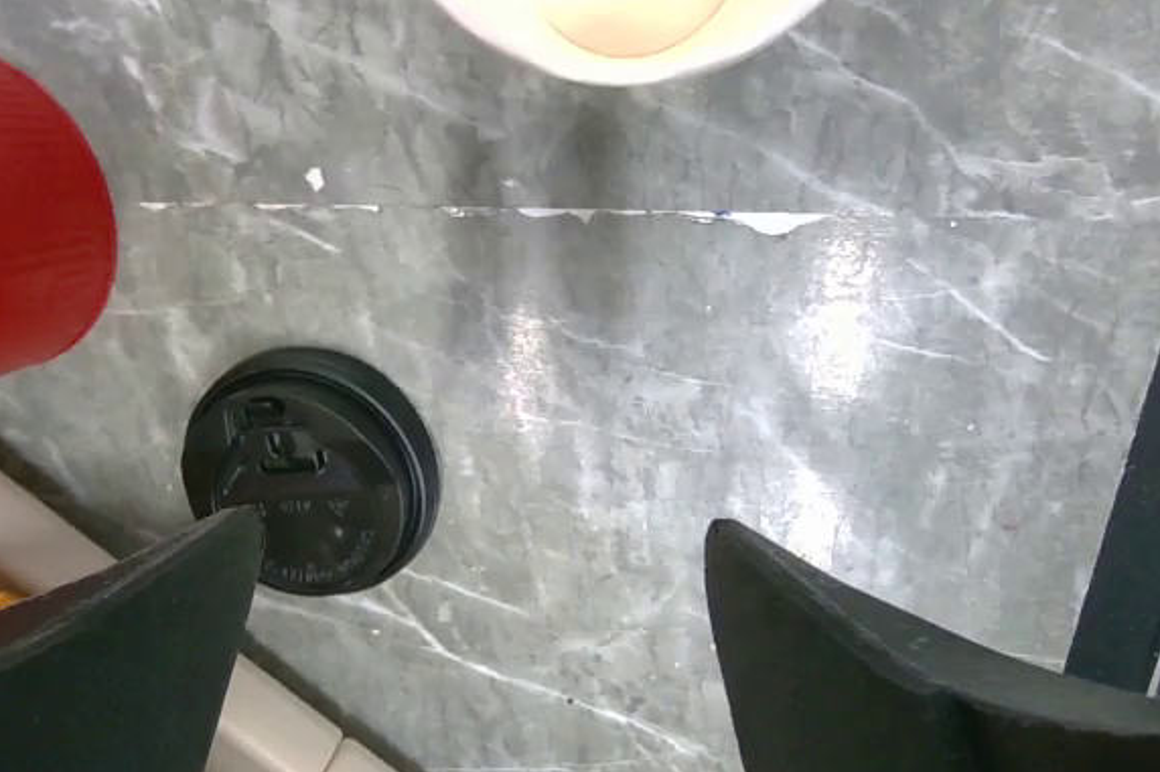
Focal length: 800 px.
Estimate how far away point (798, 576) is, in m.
0.112
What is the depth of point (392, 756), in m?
0.323
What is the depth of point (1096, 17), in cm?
20.5
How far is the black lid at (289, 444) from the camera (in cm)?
26.9
